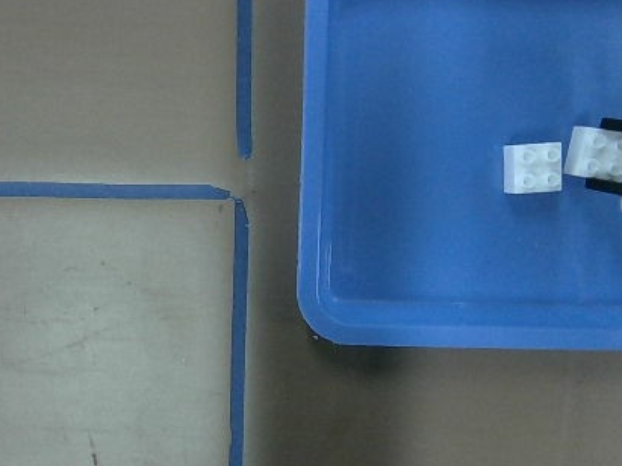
Q1. how far is the white block @ <533, 165> from the tray @ <459, 44> in real life
Answer in a sentence.
A1. In the real scene, the tray @ <459, 44> and the white block @ <533, 165> are separated by 0.096 meters, point to point.

Q2. Estimate the white block @ <533, 165>'s real width, not how big it looks in the image. Answer in a sentence.
A2. The estimated width of the white block @ <533, 165> is 0.036 meters.

